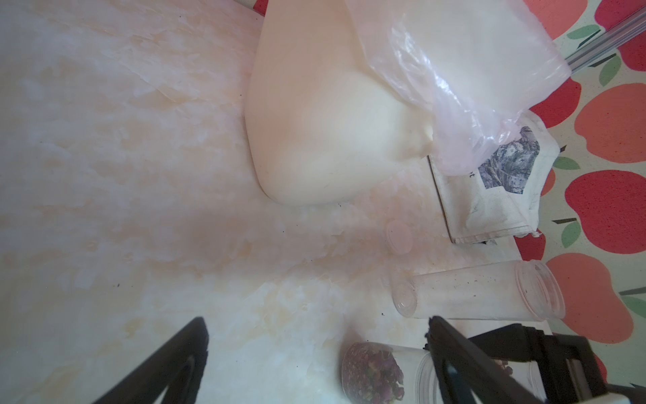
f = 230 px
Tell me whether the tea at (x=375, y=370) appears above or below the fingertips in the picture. The tea at (x=375, y=370) appears below the fingertips in the picture.
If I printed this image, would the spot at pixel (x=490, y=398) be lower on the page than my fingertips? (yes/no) Yes.
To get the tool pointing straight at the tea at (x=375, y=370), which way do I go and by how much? That's 5.4 centimetres right and 14.7 centimetres down.
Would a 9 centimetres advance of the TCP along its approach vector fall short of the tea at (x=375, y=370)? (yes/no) No.
